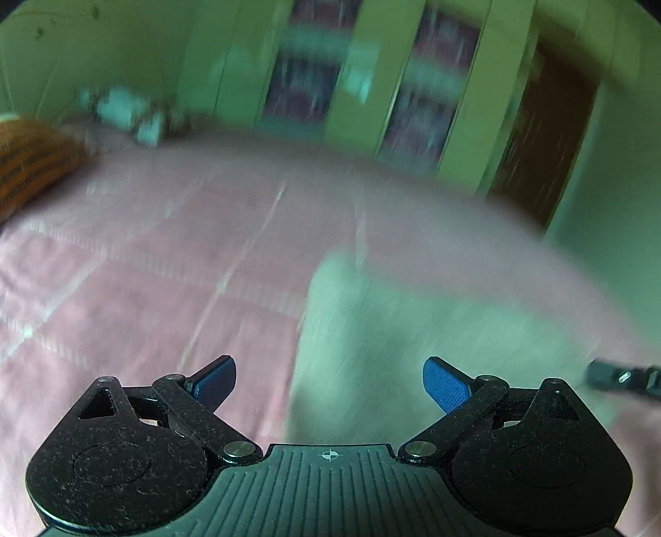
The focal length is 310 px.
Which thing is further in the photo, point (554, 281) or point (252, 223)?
point (554, 281)

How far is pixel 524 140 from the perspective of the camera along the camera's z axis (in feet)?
6.921

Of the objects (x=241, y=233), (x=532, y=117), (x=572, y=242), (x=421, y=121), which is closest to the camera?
(x=241, y=233)

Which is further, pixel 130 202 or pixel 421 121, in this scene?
pixel 421 121

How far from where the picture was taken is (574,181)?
2.240 m

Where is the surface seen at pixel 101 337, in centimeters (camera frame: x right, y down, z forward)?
(-18.9, 4.2, 20.8)

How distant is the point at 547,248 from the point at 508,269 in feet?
1.582

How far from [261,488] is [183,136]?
3.598ft

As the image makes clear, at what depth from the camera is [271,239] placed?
425 millimetres

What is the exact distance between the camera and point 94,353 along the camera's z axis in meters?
0.191

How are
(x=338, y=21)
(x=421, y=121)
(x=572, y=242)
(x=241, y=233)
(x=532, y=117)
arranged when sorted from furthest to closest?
(x=572, y=242) → (x=532, y=117) → (x=421, y=121) → (x=338, y=21) → (x=241, y=233)

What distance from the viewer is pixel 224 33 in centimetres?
134.8

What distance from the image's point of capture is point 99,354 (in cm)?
19.3

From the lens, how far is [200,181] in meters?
0.548

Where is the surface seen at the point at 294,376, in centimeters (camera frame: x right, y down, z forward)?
(-2.5, 6.9, 23.1)

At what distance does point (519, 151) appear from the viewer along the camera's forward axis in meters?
2.176

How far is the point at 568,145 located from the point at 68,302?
343.9 cm

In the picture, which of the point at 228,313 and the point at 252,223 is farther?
the point at 252,223

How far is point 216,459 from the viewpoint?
0.061m

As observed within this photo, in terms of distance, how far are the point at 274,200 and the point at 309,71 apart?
4.881ft

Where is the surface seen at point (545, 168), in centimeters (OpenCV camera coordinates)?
(203.3, -110.8, 223.6)

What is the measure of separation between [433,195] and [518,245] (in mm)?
332

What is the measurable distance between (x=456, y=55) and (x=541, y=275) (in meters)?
1.630
